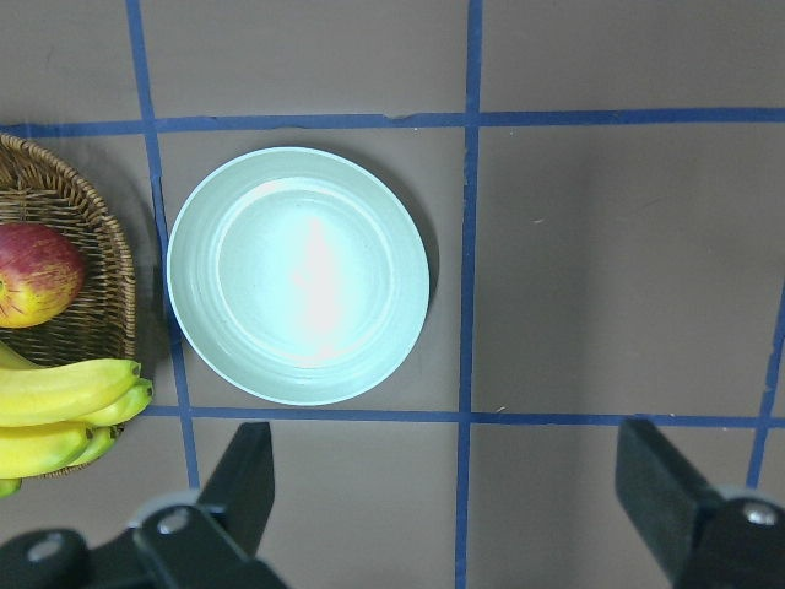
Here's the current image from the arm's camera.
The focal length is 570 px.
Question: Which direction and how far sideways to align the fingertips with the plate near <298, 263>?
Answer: Left: 9.8 centimetres.

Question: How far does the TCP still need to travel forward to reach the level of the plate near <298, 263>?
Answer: 28.7 centimetres.

